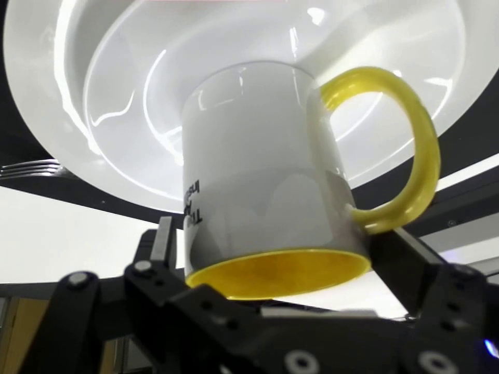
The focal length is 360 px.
**Suppose a hand passes sideways just in front of the lens, blocking the yellow handle later than the mug. From which side, right or left, did it enter?**
left

**If we cropped this photo down to only its left half, would the yellow handle still be in it?**
no

